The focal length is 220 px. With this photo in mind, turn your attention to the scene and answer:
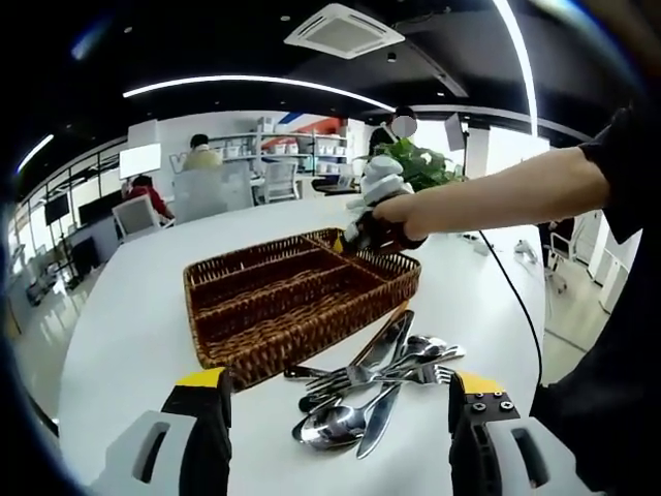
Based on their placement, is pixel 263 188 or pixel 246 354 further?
pixel 263 188

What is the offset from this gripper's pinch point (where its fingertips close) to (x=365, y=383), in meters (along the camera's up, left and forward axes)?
(-0.065, -0.025, 0.069)

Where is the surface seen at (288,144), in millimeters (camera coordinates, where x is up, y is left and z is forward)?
(2581, 1128, 3978)

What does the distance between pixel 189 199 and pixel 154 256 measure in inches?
23.08

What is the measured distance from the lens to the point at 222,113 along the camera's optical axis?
10.325ft

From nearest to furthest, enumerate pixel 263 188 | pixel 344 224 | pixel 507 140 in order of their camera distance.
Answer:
pixel 344 224, pixel 263 188, pixel 507 140

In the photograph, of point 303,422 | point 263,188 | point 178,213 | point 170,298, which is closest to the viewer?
point 303,422

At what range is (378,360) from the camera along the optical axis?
0.237 meters

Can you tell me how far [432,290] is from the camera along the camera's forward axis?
0.378 meters

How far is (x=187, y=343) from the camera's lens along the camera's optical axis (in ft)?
0.756

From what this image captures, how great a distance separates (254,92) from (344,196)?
3.787 m

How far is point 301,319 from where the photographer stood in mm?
295

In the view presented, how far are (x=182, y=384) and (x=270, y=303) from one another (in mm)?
212

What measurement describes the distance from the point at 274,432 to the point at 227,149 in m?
4.807

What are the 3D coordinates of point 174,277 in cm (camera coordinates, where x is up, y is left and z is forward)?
(-2.4, 37.5, 38.0)

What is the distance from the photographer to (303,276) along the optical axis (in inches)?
15.43

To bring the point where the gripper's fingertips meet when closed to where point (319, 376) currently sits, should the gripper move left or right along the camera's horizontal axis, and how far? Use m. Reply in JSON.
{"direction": "left", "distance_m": 0.021}

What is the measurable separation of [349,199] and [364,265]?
32.91 inches

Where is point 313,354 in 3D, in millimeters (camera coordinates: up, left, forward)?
(-104, 34, 243)

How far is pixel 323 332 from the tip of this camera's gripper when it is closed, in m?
0.118

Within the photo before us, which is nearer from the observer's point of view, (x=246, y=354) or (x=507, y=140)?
(x=246, y=354)

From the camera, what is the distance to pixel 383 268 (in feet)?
1.391

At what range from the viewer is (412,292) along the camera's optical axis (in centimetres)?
35.2

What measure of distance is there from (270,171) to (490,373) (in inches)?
108.88

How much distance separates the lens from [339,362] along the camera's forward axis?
23.6cm

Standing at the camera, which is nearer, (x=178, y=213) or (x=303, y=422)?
(x=303, y=422)

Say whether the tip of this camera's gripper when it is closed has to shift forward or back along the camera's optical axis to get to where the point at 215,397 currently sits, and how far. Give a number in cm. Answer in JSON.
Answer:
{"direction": "back", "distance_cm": 5.7}
